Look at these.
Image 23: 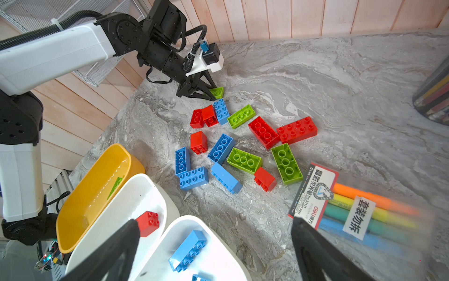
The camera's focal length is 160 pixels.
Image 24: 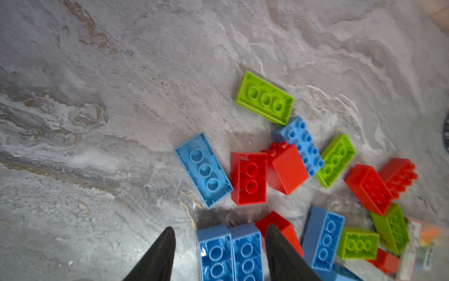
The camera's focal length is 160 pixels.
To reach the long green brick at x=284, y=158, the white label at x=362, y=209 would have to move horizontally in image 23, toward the left.
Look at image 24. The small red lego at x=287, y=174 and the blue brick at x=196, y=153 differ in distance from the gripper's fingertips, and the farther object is the small red lego.
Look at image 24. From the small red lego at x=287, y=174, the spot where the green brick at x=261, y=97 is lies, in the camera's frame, 25 millimeters to the left, 75 millimeters up and 9 millimeters forward.
